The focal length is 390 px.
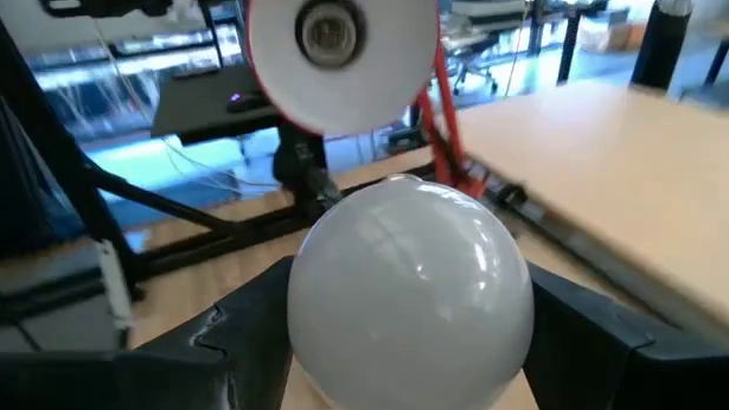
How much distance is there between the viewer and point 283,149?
0.731m

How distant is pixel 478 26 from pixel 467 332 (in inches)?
103.01

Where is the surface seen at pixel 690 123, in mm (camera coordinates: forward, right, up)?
(1040, 892, 223)

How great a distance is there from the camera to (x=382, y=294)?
0.253 ft

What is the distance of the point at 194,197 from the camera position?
2533 millimetres

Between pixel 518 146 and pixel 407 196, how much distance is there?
103.5 centimetres

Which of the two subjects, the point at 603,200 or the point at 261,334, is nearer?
the point at 261,334

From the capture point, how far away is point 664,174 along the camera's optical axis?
2.769ft

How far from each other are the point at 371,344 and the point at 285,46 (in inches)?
8.82

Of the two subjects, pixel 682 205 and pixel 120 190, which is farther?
pixel 682 205

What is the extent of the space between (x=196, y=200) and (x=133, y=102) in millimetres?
1025

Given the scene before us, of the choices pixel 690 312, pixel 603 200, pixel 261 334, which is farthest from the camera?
pixel 603 200

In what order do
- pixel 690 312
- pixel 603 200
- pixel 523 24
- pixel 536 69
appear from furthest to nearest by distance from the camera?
1. pixel 536 69
2. pixel 523 24
3. pixel 603 200
4. pixel 690 312

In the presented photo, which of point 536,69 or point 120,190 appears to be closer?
point 120,190

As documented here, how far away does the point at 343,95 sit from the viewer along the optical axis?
26.9 cm

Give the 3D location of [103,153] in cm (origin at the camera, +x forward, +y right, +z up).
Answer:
(309.2, -211.2, 41.7)

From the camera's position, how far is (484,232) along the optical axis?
0.277 feet

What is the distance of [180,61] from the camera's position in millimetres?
2695

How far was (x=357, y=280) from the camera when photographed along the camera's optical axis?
0.257ft

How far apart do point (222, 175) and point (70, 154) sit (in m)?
2.212

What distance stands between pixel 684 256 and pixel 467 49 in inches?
81.49

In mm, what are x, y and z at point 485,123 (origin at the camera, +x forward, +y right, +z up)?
(1167, 367, 247)

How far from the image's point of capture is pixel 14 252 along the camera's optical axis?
230.9 cm
